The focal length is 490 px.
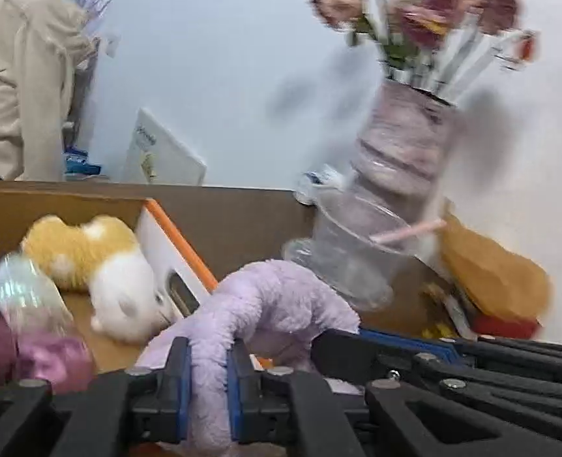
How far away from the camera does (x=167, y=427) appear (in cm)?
9.0

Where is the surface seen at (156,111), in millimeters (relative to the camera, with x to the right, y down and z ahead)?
(-371, -356, 1406)

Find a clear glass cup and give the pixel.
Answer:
(350, 262)

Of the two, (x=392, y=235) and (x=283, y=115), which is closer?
(x=392, y=235)

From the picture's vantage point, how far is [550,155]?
1.971ft

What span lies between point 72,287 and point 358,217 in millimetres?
384

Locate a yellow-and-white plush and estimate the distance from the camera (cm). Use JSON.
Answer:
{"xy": [99, 265], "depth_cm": 36.7}

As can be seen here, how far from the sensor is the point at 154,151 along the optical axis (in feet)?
4.532

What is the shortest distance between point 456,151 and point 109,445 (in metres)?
0.729

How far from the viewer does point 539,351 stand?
7.36 inches

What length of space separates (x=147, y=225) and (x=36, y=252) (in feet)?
0.356

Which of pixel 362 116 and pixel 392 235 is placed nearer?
pixel 392 235

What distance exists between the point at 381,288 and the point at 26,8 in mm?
848

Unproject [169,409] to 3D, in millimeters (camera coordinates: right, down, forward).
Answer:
(-22, 36, 91)

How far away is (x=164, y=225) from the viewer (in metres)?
0.409

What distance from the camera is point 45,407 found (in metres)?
0.081

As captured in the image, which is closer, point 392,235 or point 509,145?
point 392,235

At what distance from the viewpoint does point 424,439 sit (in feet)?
0.239

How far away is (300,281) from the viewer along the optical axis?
6.98 inches
